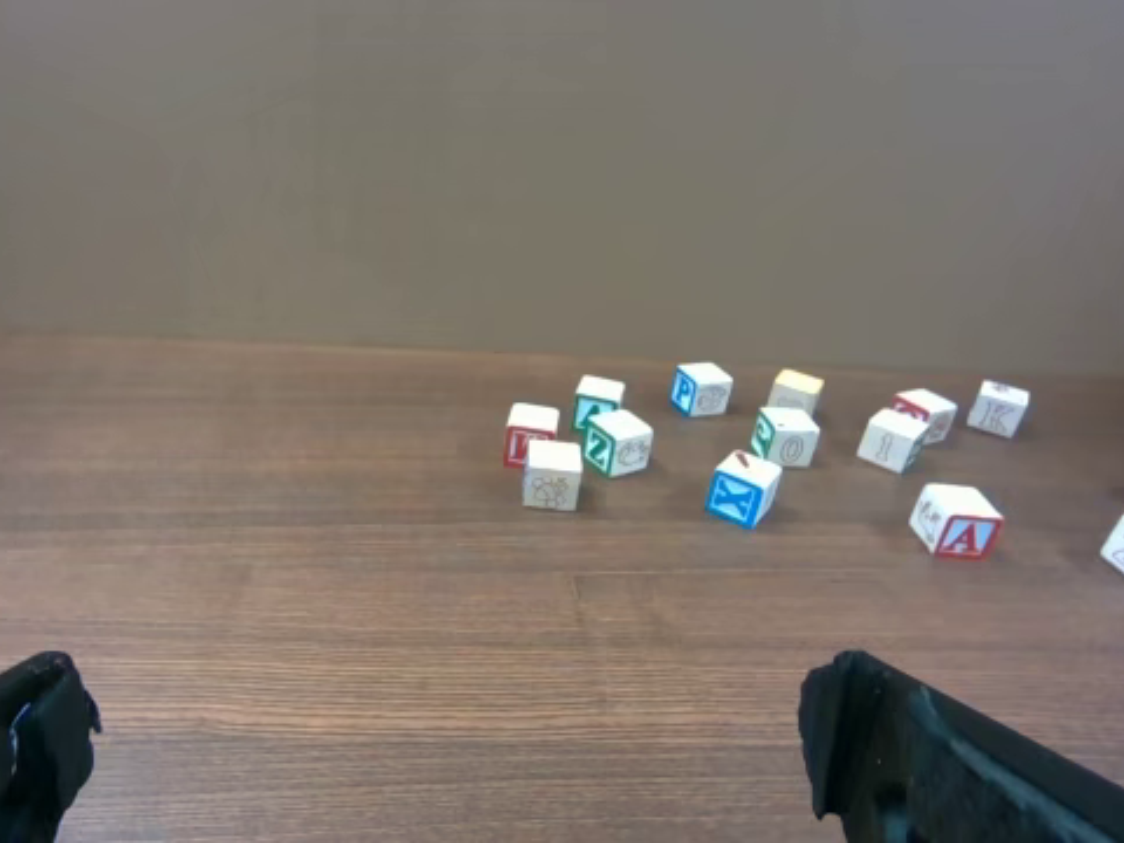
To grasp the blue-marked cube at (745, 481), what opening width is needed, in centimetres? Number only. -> 3.3
